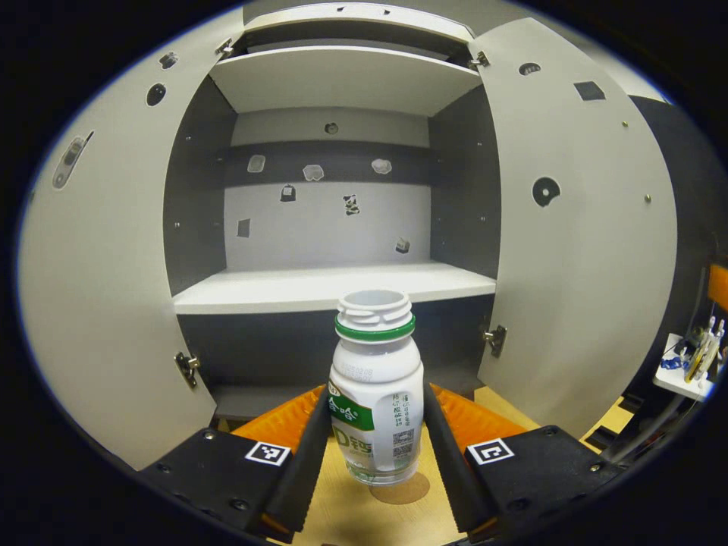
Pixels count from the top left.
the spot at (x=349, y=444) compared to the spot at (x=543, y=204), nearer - The spot at (x=349, y=444)
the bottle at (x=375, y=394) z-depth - 9.4 cm
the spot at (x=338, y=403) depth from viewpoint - 10.7 cm
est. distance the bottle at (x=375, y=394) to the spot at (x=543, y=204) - 30.1 cm
